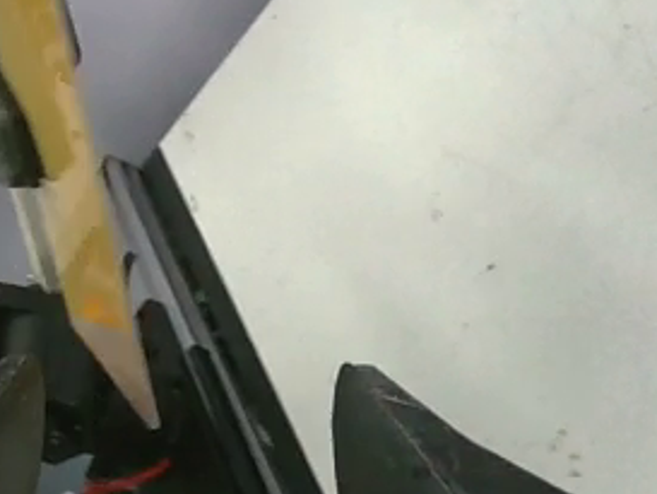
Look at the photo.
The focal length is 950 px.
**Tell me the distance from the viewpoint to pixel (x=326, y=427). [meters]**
0.517

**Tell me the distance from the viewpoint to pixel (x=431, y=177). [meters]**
0.537

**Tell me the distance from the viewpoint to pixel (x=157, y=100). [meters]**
0.800

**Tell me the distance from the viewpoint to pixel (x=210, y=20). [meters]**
0.777

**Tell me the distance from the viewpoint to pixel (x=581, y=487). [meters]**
0.405

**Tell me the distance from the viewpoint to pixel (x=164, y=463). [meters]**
0.576

